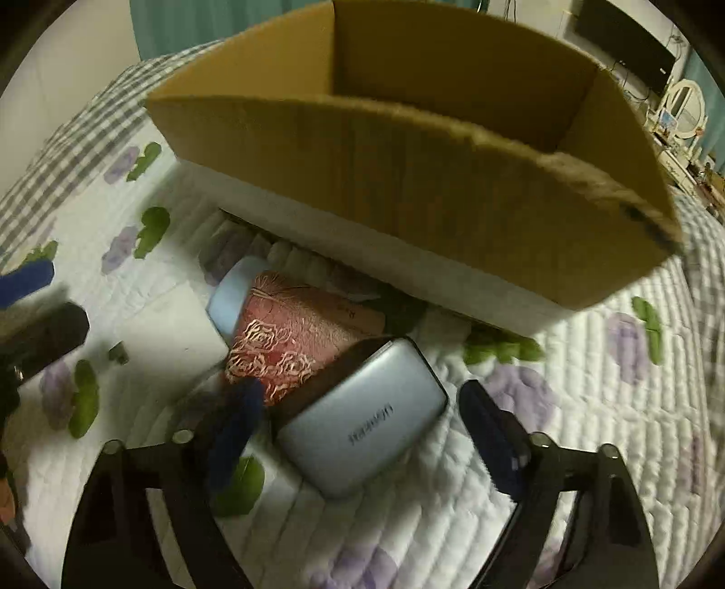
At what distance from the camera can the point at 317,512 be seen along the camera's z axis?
9.9 cm

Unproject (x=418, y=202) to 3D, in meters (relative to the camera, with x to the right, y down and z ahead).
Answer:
(0.014, -0.026, 0.067)

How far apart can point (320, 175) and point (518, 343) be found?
4.83 inches

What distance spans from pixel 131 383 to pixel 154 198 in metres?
0.141

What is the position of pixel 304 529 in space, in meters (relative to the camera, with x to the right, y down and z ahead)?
(-0.026, 0.102, 0.094)

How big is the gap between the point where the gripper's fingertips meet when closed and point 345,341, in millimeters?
21

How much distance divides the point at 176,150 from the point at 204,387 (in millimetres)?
119

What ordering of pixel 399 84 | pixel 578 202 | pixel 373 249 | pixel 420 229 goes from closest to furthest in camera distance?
pixel 578 202, pixel 420 229, pixel 373 249, pixel 399 84

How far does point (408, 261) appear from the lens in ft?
0.317

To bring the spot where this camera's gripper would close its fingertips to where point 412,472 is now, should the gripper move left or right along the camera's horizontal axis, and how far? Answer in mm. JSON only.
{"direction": "right", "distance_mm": 21}

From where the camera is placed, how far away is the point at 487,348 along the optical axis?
0.131m

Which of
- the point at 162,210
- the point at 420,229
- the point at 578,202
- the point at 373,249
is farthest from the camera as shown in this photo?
the point at 162,210

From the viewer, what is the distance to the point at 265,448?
0.367 ft

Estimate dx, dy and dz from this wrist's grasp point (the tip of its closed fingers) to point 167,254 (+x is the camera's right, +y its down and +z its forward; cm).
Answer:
(-12.6, -6.8, 1.6)

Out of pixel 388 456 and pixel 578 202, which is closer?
pixel 578 202

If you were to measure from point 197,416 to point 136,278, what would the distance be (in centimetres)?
9.6

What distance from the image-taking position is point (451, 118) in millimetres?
194

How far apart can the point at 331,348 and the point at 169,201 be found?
0.542 ft

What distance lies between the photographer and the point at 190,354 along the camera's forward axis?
11.7 cm

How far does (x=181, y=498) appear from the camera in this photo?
0.043m

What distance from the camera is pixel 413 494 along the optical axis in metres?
0.102

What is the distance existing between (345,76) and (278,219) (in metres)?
0.189

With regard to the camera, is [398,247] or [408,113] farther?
[398,247]

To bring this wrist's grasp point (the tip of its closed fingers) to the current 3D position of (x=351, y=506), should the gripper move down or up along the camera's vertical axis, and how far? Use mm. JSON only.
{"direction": "down", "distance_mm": 54}

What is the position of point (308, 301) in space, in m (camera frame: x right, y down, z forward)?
(-0.026, -0.001, 0.132)

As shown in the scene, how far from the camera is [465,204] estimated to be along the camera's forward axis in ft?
0.199

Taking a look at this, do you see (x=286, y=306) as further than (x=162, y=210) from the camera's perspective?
No
